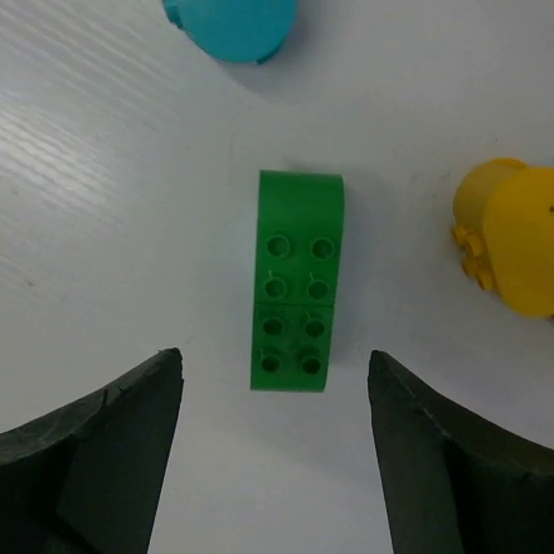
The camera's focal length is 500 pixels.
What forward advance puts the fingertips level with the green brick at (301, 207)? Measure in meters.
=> I'd say 0.062 meters.
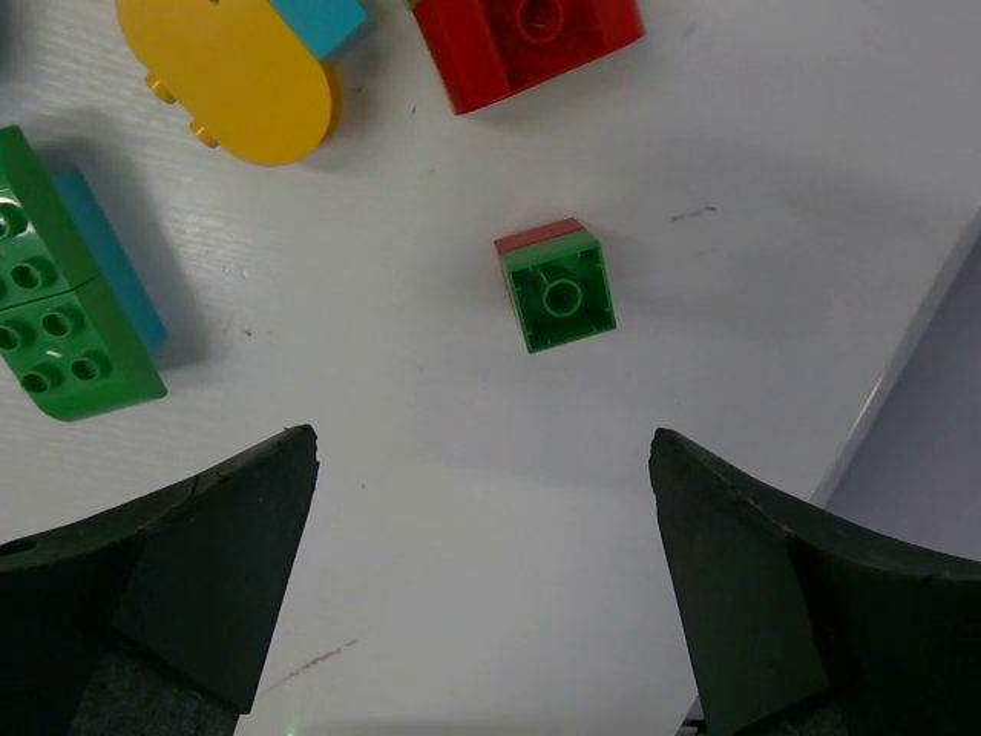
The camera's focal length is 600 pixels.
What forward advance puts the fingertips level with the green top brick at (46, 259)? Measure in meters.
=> I'd say 0.054 meters.
